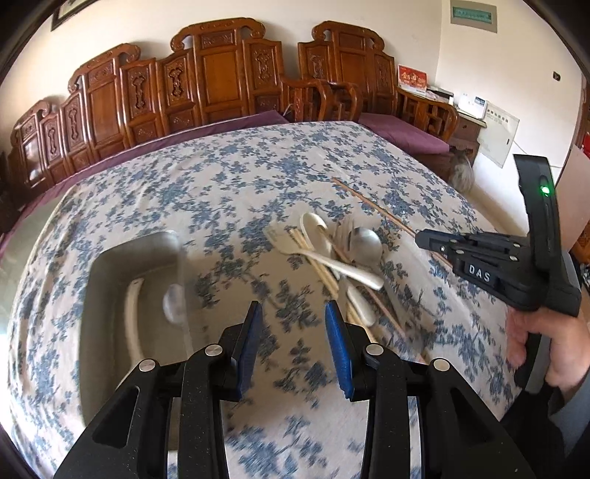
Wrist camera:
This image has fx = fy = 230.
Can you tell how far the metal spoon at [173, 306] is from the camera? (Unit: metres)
0.197 metres.
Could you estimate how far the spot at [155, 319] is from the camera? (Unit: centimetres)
20.1 centimetres.
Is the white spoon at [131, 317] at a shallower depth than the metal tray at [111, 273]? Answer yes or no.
Yes.
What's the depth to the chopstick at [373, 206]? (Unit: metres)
0.333 metres.
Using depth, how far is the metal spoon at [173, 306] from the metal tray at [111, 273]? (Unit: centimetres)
10.5 centimetres.
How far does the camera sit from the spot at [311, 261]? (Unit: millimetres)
258 millimetres.
